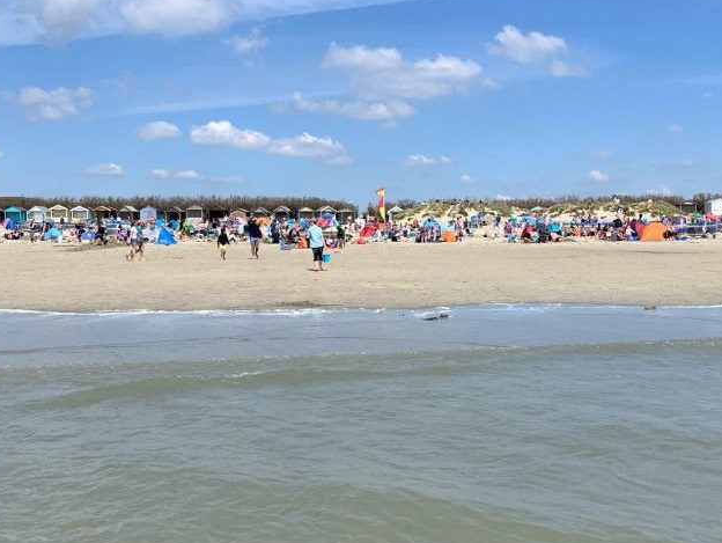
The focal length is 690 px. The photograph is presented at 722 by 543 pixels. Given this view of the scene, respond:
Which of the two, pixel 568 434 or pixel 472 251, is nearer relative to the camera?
pixel 568 434

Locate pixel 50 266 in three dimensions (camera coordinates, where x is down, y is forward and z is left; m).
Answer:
(-0.13, 19.45, 8.77)

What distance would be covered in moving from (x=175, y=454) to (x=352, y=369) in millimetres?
2665

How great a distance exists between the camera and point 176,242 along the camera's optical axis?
36.4 metres

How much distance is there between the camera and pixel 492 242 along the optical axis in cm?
3502

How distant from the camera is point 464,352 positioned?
25.6 ft

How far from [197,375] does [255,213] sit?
62.2 meters

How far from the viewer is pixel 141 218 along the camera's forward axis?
6210 centimetres

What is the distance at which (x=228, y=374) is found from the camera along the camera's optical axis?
6790mm

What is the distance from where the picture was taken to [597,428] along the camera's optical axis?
5092 mm

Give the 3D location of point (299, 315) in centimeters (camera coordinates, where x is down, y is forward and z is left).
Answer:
(69, 1073, 97)

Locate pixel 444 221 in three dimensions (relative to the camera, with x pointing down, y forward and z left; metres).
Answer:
(-4.33, 59.78, -7.30)

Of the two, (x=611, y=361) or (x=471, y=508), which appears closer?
(x=471, y=508)

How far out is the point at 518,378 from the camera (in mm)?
6670

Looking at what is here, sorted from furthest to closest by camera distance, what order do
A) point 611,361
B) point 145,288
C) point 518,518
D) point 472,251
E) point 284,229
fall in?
point 284,229
point 472,251
point 145,288
point 611,361
point 518,518

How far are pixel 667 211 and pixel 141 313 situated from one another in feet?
191

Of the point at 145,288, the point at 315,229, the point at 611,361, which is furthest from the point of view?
the point at 315,229

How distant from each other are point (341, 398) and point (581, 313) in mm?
6216

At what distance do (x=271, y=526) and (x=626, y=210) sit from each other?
62.3m

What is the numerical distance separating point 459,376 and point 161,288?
344 inches

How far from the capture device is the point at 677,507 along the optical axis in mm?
3794

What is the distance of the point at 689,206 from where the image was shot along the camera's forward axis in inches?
2694

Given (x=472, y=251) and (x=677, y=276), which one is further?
(x=472, y=251)
